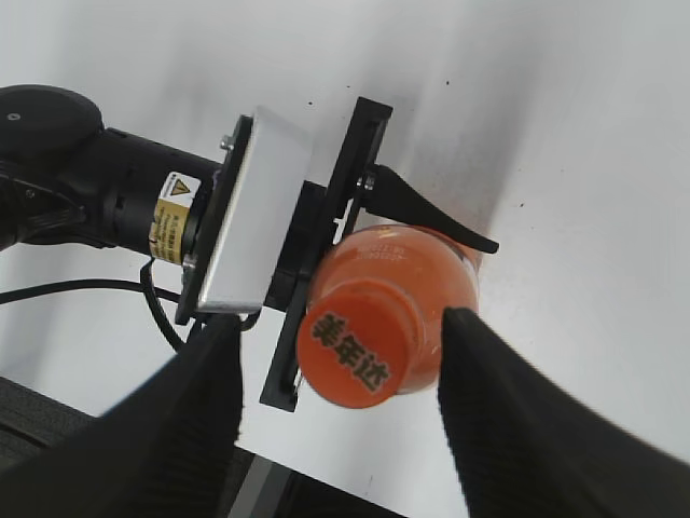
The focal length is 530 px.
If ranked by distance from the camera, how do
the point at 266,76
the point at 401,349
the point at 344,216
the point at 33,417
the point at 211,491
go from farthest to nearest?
the point at 33,417
the point at 266,76
the point at 344,216
the point at 401,349
the point at 211,491

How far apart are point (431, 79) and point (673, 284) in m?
0.199

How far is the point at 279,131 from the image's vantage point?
180 millimetres

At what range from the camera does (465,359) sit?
0.327 ft

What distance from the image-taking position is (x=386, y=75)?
0.364 meters

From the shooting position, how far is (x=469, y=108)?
1.157ft

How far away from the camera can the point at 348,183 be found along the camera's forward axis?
255 millimetres

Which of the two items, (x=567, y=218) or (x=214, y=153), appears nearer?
(x=567, y=218)

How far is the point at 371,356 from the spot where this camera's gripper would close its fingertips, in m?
0.010

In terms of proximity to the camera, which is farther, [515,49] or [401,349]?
[515,49]

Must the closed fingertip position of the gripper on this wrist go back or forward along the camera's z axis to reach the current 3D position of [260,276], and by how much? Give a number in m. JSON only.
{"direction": "forward", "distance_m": 0.062}

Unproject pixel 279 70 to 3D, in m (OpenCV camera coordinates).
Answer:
(-0.049, -0.123, 0.384)

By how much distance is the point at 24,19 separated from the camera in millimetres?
437

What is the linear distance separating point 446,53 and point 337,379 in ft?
0.924

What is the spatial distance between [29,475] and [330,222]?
0.614 feet

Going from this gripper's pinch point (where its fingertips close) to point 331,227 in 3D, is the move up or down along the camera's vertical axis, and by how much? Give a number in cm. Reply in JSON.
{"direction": "up", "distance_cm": 3.1}

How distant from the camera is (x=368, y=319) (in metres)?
0.129

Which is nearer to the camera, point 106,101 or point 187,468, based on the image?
point 187,468

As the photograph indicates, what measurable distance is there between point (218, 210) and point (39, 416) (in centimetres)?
142.4

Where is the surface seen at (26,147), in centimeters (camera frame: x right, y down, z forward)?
(-13.7, -4.0, 22.8)

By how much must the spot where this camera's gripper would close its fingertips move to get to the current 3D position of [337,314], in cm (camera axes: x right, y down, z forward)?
(-0.1, -0.7, 0.9)

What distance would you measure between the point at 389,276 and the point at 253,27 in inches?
11.56

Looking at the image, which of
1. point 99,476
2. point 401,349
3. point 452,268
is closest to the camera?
point 99,476

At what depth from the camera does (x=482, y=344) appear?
0.100 m

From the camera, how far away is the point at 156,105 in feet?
1.356

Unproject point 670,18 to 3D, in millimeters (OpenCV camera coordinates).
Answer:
(192, -132, 316)

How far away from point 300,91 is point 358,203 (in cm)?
15.9
